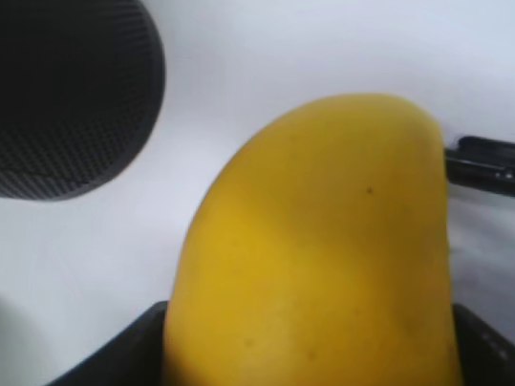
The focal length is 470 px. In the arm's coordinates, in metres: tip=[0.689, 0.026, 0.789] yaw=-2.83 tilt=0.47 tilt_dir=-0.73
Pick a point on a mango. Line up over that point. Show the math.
Mango: at (316, 277)
Going straight down, the gripper lands at: (307, 351)
Offset right in the image ≈ 0.011 m
Offset up in the image ≈ 0.023 m
Image right, in the arm's axes = (cos(yaw), sin(yaw)) = (cos(-2.83), sin(-2.83)) = (-0.952, -0.307)
Image up, in the arm's axes = (-sin(yaw), cos(yaw)) = (0.307, -0.952)
Move = offset right × image right + offset up × image up = 0.011 × (-0.952, -0.307) + 0.023 × (0.307, -0.952) = (-0.003, -0.025) m
New position = tip + move = (0.689, 0.026) + (-0.003, -0.025) = (0.686, 0.001) m
Distance to move = √((-0.003)² + (-0.025)²) = 0.025 m
Lined up before the move (within 0.02 m)? 0.025 ≥ 0.02, so no
